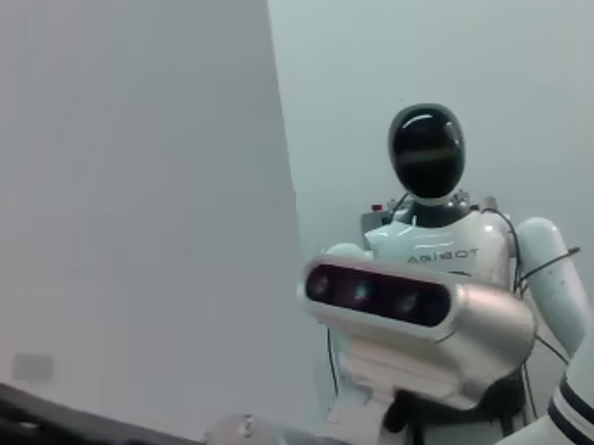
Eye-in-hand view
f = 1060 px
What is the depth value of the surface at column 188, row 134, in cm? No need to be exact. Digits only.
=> 78
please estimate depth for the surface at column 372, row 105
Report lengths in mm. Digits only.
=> 2792
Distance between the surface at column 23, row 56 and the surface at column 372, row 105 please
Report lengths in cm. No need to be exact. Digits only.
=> 205
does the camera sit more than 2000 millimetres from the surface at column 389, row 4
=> Yep
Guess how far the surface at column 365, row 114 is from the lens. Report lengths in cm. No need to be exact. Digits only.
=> 279
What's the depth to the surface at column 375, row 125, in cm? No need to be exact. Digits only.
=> 278
